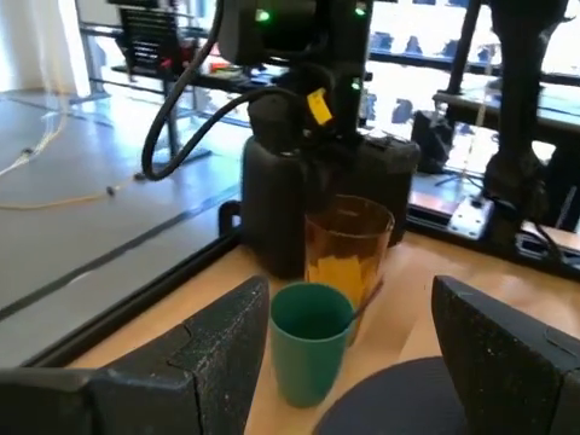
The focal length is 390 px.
which of pixel x=318, y=265 and pixel x=538, y=317 does the camera see from farther away
Reply in plain English.
Answer: Out of pixel x=318, y=265 and pixel x=538, y=317, the one further from the camera is pixel x=538, y=317.
Which is further into the scene, the cup at x=309, y=326 or the table at x=392, y=324? Reply in plain English.
Answer: Ranking the cup at x=309, y=326 and the table at x=392, y=324 by depth, the farther comes out as the table.
For pixel x=506, y=204 and pixel x=307, y=162, whose distance to the camera is larger? Reply in plain English.
Answer: Between pixel x=506, y=204 and pixel x=307, y=162, the object deeper in the scene is pixel x=506, y=204.
Is it pixel x=157, y=239 or pixel x=476, y=323 that's closer to the camera? Reply in plain English.
Answer: Comparing pixel x=157, y=239 with pixel x=476, y=323, the nearer to the camera is pixel x=476, y=323.
depth of pixel x=442, y=177
Reply in plain English.
Answer: Pixel x=442, y=177 appears at a camera distance of 307.4 centimetres.
